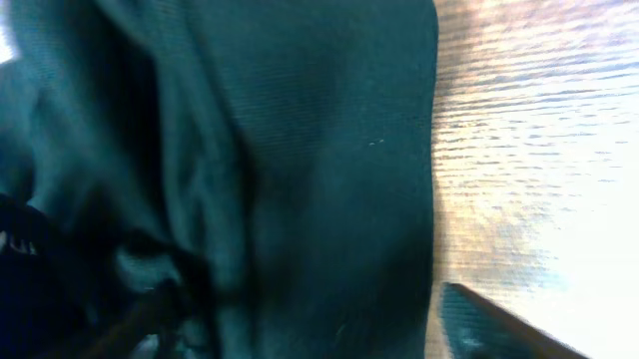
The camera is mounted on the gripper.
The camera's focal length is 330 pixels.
- Left or right of the gripper: the fabric at x=216, y=121?
[A] left
[B] right
- [A] left
- How much reach is still needed along the approach axis to get level with the fabric at x=216, y=121?
[A] 9.1 inches
[B] 5.1 inches
[C] 2.9 inches
[D] 1.6 inches
- [D] 1.6 inches
